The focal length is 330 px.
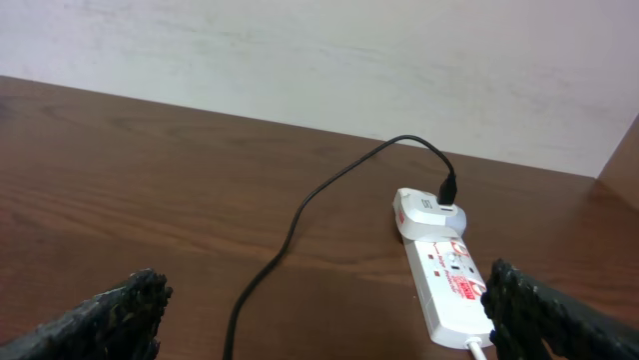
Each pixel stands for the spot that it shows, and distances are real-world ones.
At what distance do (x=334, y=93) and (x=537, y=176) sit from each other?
1.325ft

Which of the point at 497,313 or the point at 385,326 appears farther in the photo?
the point at 385,326

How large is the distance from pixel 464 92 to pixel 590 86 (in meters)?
0.213

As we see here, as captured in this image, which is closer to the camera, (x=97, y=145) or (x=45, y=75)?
(x=97, y=145)

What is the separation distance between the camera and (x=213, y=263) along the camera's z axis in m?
0.305

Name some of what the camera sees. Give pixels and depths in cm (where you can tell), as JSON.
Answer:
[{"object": "strip", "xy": [447, 285], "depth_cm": 29.6}, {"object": "black cable", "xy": [291, 230]}]

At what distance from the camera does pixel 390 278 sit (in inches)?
12.75

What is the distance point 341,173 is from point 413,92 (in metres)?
0.226

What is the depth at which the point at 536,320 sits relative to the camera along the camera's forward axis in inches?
2.94

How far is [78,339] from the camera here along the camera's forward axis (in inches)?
2.48

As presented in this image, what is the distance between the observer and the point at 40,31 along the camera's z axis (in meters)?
0.549

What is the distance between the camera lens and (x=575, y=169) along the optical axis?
64.0 centimetres

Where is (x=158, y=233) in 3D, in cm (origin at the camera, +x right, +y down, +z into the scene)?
(-16.0, 5.6, 32.7)

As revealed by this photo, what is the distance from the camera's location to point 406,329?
10.90 inches

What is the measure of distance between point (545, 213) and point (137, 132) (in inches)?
24.96

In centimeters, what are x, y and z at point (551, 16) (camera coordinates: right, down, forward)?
(37.0, -25.5, 50.5)

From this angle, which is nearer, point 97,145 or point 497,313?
point 497,313

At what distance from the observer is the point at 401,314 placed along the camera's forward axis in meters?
0.289
